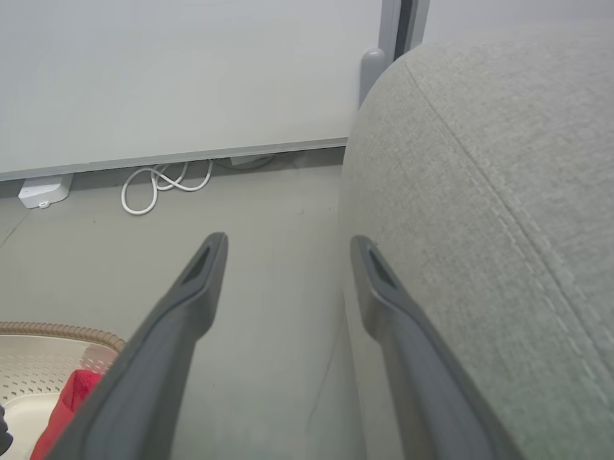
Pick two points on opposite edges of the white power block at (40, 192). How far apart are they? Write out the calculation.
Actual span ≈ 10.7 cm
Endpoints: (18, 195), (69, 189)
Span in pixels = sqrt((69 - 18)^2 + (195 - 189)^2) = 51 px
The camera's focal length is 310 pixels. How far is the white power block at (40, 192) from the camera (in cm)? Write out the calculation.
Distance from the camera = focal length * actual span / span in pixels = 310 * 10.7 / 51 = 65.0 cm
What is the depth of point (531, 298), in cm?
9.8
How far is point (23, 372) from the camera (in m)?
0.356
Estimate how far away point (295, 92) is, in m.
0.568
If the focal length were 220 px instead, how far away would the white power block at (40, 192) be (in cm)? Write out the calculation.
Distance from the camera = focal length * actual span / span in pixels = 220 * 10.7 / 51 = 46.2 cm
